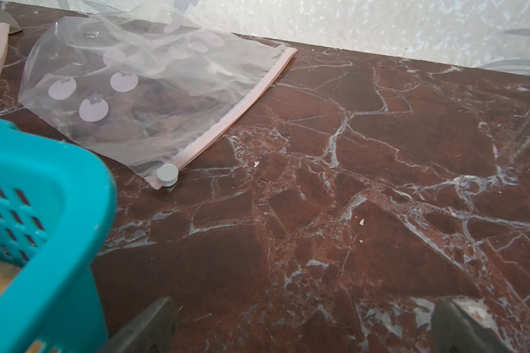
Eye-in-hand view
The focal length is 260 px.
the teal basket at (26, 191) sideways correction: left 108 millimetres
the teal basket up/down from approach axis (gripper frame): up 32 millimetres
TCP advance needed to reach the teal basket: 23 millimetres
